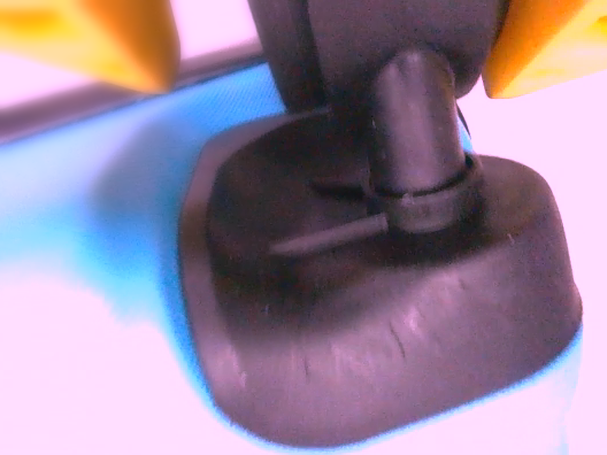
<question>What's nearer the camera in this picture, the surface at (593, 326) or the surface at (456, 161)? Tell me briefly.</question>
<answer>Should be the surface at (456, 161).</answer>
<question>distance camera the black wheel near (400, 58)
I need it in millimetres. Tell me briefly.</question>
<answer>69 mm, roughly.</answer>
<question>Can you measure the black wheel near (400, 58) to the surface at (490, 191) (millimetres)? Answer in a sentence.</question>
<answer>I'd say 27 mm.</answer>
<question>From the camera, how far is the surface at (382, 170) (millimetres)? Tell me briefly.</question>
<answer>Depth: 74 mm.</answer>
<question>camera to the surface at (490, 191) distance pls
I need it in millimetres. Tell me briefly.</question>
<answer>Somewhere near 75 mm.</answer>
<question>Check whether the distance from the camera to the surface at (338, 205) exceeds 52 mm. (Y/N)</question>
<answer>Y.</answer>
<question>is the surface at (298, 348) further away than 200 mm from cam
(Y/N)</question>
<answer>N.</answer>
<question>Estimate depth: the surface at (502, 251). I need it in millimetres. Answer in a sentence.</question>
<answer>I'd estimate 66 mm.</answer>
